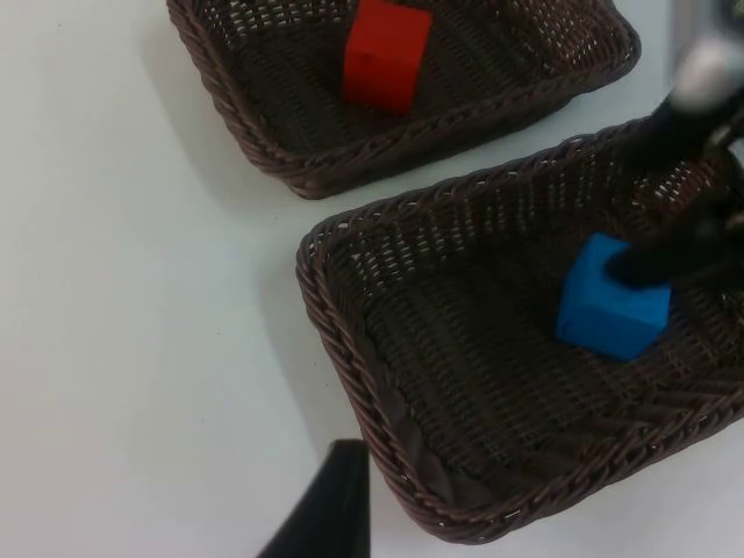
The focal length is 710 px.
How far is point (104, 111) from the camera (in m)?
0.508
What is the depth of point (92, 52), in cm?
53.3
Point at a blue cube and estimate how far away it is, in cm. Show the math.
Pixel: (608, 319)
Opposite edges: (565, 282), (668, 315)
Apparent size = √((668 − 565)² + (315 − 282)²) = 108 px
Actual size ≈ 6.6 cm
Distance from the camera = focal length × actual size / apparent size = 710 × 6.6 / 108 = 43.4 cm
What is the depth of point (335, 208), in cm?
48.7
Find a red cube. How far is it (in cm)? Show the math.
Pixel: (386, 45)
Opposite edges: (347, 46), (419, 64)
Apparent size = √((419 − 347)² + (64 − 46)²) = 74 px
Actual size ≈ 4.9 cm
Distance from the camera = focal length × actual size / apparent size = 710 × 4.9 / 74 = 47.0 cm
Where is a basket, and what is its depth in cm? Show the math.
Pixel: (494, 423)
Opposite edges: (499, 168), (605, 485)
Apparent size = √((605 − 499)² + (485 − 168)²) = 334 px
Actual size ≈ 19.5 cm
Distance from the camera = focal length × actual size / apparent size = 710 × 19.5 / 334 = 41.5 cm
